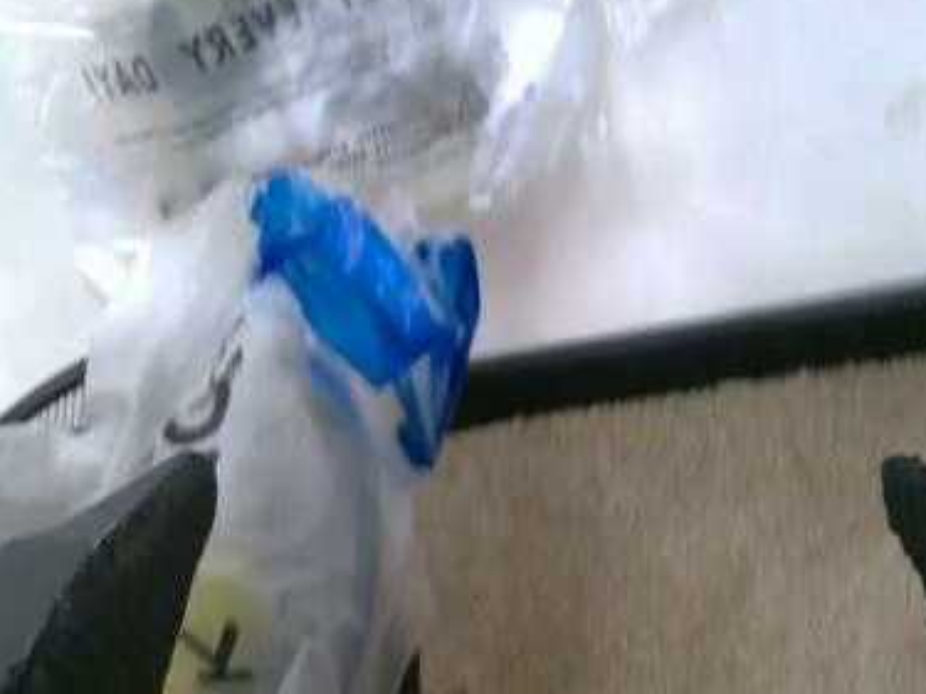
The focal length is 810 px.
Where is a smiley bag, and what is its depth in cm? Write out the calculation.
Location: (374, 25)
Opposite edges: (1, 54), (598, 54)
Size in the image = 598 - 1 = 597 px
Real size ≈ 32.7 cm
Distance from the camera = focal length · real size / size in the image = 810 · 32.7 / 597 = 44.4 cm
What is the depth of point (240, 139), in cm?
44.1
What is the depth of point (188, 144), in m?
0.441
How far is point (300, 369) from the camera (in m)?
0.304
